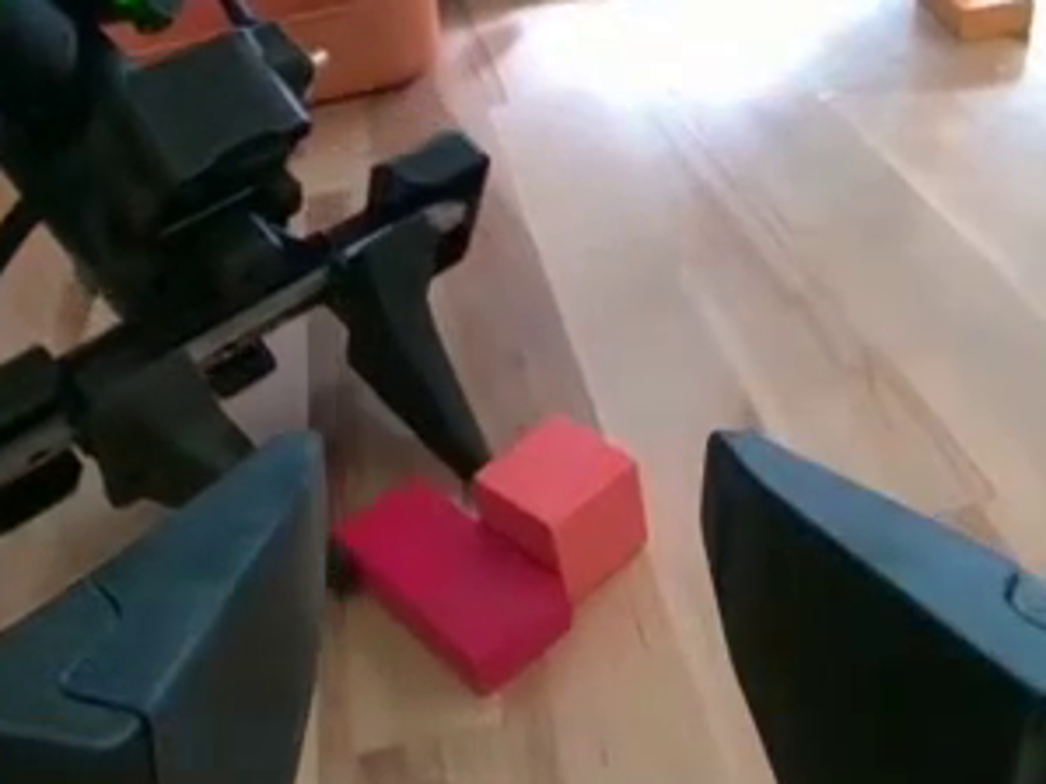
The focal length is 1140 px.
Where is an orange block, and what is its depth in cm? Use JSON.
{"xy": [561, 488], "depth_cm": 28.0}
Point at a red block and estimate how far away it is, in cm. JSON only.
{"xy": [453, 579], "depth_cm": 28.1}
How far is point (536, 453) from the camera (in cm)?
29.3
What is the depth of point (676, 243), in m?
0.409
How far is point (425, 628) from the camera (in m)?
0.278
